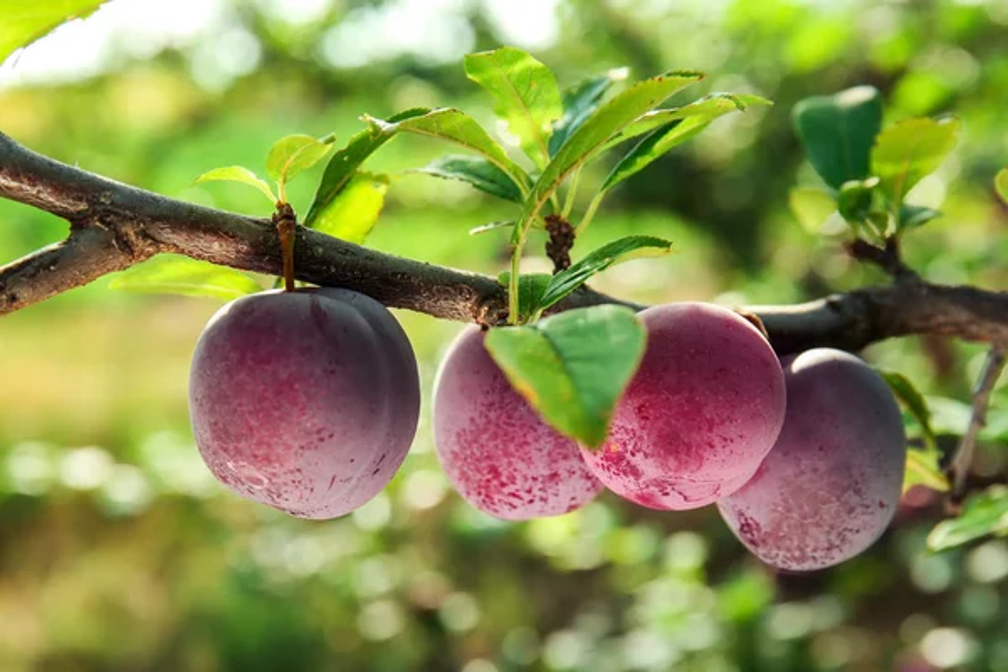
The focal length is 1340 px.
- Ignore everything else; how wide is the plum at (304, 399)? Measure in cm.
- 4.9 centimetres.
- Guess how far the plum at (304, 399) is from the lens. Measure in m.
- 0.274 metres.
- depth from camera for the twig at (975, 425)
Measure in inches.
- 14.0 inches.
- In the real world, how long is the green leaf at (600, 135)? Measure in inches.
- 1.9 inches.
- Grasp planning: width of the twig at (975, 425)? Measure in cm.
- 0.3 centimetres.
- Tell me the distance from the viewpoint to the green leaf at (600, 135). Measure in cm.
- 27.1 centimetres.
